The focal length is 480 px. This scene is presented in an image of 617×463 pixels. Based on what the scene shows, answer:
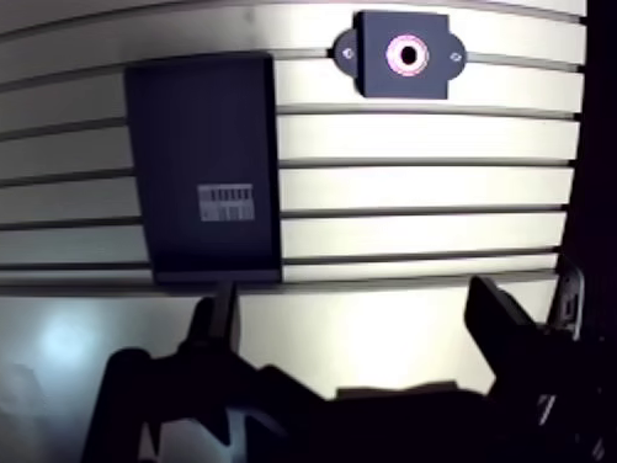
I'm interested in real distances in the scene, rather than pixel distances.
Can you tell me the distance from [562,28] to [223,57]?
32.3cm

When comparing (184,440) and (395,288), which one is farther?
(184,440)

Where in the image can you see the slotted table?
(418,185)

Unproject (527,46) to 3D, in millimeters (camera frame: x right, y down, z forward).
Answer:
(210, -174, 389)

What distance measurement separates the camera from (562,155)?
0.435 meters

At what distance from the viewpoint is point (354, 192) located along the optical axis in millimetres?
443

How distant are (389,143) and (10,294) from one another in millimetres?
443

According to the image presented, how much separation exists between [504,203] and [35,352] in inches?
22.16

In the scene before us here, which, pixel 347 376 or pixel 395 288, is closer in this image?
pixel 395 288

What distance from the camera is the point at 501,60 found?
40.1 cm

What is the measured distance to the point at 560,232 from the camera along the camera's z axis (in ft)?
1.548

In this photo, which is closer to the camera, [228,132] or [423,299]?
[228,132]

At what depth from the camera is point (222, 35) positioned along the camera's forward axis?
0.376 meters

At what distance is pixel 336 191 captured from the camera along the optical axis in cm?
44.2

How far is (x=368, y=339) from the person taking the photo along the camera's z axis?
50.3 cm

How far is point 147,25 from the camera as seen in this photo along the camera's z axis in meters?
0.368

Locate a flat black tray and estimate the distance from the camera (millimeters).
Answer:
(203, 185), 425 millimeters

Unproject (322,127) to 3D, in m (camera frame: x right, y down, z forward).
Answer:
(0.013, -0.093, 0.415)

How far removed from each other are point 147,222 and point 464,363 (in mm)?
389

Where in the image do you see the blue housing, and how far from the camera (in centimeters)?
(408, 54), 36.9 centimeters
